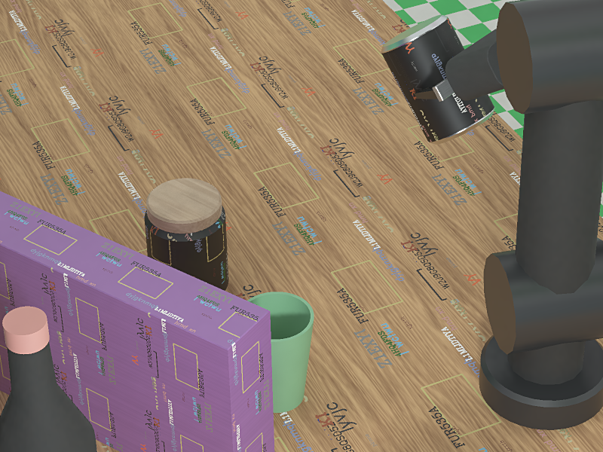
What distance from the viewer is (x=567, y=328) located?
4.856ft

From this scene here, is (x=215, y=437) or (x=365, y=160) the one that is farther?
(x=365, y=160)

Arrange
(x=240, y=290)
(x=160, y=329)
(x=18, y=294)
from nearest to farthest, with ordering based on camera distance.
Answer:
(x=160, y=329), (x=18, y=294), (x=240, y=290)

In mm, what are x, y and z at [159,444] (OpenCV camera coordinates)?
(-118, 182, 1481)

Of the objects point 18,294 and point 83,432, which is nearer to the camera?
point 83,432

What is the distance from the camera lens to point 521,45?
4.396 ft

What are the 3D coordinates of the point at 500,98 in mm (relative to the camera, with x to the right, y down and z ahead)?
(352, -227, 3152)

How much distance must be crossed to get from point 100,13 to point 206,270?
0.559 metres

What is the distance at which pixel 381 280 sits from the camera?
1.701 metres

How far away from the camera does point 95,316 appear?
4.715 feet

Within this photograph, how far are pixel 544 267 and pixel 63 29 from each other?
82.0cm

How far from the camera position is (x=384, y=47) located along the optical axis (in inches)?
68.61

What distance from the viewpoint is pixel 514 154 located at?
73.27 inches

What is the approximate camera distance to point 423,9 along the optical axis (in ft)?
11.139

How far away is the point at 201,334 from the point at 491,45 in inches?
17.14

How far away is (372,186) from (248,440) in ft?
1.482

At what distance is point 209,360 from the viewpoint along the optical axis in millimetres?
1378
